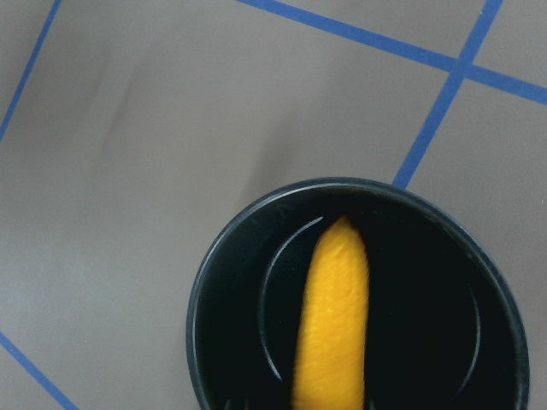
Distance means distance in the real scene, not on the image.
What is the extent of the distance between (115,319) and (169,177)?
5.42 inches

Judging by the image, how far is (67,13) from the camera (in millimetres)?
412

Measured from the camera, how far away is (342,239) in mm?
241

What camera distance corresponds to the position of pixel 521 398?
17.0cm

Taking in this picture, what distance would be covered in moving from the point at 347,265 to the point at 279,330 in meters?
0.096

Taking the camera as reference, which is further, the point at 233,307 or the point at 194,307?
the point at 233,307

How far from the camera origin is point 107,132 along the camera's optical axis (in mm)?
378

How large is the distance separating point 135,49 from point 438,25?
26.6 cm

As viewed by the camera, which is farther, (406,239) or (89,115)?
(89,115)

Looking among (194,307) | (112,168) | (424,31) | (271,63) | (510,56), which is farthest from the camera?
(112,168)

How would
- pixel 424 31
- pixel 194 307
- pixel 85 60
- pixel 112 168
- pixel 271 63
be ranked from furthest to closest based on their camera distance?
pixel 85 60
pixel 112 168
pixel 271 63
pixel 424 31
pixel 194 307

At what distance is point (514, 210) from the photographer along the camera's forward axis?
25.1 cm

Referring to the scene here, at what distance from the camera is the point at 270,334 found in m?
0.296

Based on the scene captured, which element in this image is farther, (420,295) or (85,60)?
(85,60)

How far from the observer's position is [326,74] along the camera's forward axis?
0.303m

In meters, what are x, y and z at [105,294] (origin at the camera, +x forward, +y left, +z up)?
(0.362, 0.155, -0.083)

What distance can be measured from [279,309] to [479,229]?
15.0cm

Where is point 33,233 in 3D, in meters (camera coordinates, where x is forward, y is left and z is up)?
(0.402, 0.245, -0.031)

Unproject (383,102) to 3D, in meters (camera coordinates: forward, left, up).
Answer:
(0.286, -0.079, 0.073)

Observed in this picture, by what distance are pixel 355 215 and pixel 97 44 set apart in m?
0.309

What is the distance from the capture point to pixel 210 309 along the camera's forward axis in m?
0.244

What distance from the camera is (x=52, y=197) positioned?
15.61 inches

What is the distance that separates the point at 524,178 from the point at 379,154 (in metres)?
0.092
